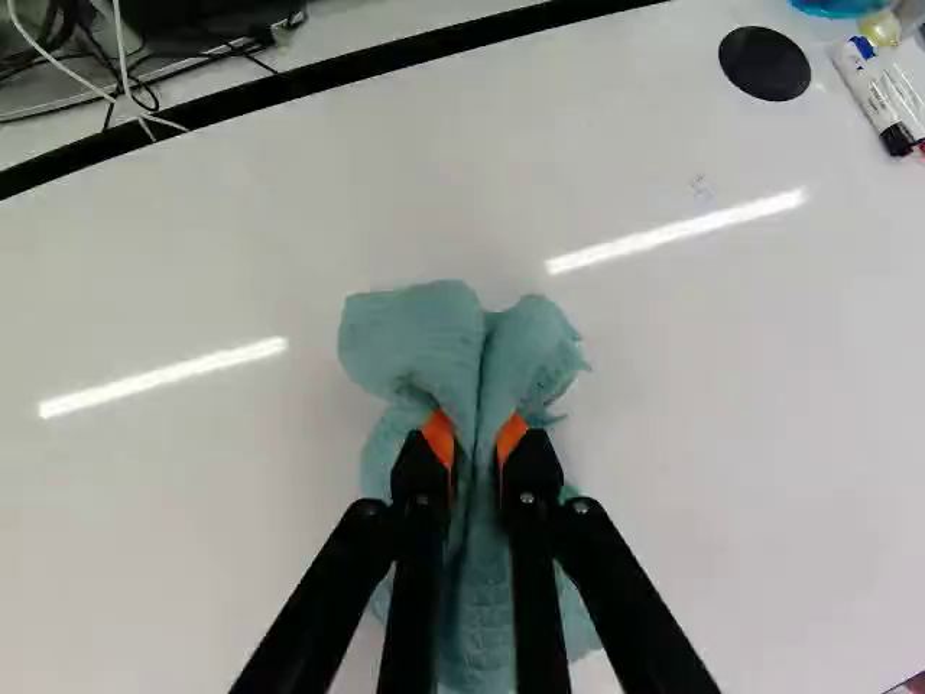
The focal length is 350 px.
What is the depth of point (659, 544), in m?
0.243
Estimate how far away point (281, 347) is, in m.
0.270
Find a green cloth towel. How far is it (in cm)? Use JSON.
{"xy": [419, 346], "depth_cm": 14.4}
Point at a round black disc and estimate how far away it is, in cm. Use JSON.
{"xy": [759, 58], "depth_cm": 31.3}
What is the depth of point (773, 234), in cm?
28.5
